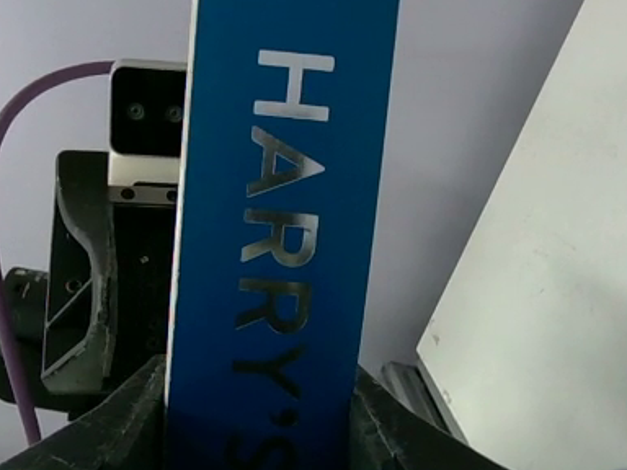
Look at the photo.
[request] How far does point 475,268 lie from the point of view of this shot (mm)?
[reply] 579mm
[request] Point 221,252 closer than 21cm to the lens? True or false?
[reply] true
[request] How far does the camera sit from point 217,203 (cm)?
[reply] 10.8cm
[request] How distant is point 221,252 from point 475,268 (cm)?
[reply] 49.7cm
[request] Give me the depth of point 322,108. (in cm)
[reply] 11.0cm
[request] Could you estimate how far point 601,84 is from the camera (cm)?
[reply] 48.9cm
